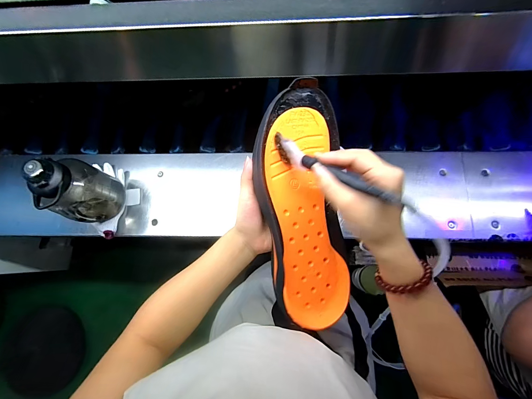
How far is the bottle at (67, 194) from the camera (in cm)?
58.6
